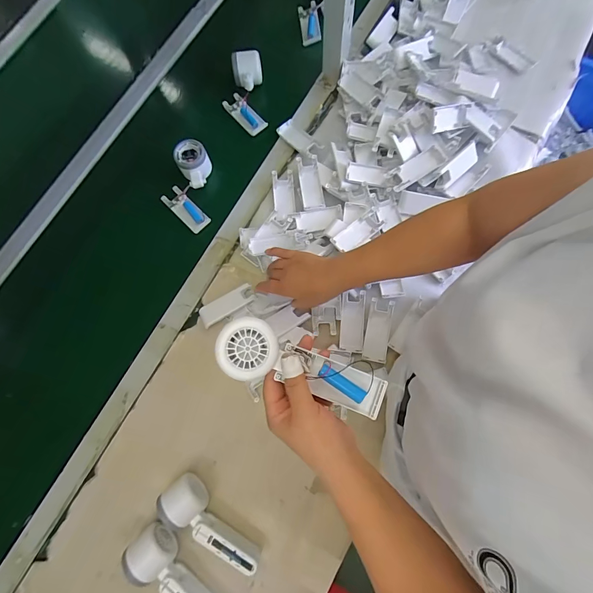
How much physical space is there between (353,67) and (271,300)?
492mm

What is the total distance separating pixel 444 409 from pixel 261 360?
6.13 inches

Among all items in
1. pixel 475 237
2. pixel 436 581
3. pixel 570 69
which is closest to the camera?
pixel 436 581

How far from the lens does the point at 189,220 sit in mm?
634

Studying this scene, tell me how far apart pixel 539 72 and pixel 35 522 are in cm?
119.2

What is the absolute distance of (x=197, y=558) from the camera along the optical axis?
50.6 cm

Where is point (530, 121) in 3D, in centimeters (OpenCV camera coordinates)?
(47.6, -35.5, 67.9)

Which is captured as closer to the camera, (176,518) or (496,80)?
(176,518)

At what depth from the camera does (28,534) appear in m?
0.518

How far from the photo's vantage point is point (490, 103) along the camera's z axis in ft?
2.002

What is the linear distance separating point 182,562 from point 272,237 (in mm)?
525

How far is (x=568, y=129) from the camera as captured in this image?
81.3cm

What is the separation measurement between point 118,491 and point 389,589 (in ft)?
1.449

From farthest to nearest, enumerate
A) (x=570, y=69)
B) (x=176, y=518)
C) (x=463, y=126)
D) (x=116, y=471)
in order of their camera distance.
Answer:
(x=570, y=69) → (x=463, y=126) → (x=116, y=471) → (x=176, y=518)

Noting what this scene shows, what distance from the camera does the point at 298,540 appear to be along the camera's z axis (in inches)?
19.92

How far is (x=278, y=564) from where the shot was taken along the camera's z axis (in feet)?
1.636

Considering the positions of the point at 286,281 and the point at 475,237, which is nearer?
the point at 475,237

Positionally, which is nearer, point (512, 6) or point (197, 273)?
point (197, 273)

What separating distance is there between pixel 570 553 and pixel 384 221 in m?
0.484

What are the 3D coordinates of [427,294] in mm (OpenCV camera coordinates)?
(225, -3, 575)

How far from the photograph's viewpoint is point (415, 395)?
32.4 cm

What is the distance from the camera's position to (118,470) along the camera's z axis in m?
0.529

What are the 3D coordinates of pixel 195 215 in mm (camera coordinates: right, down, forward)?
(-192, -155, 635)
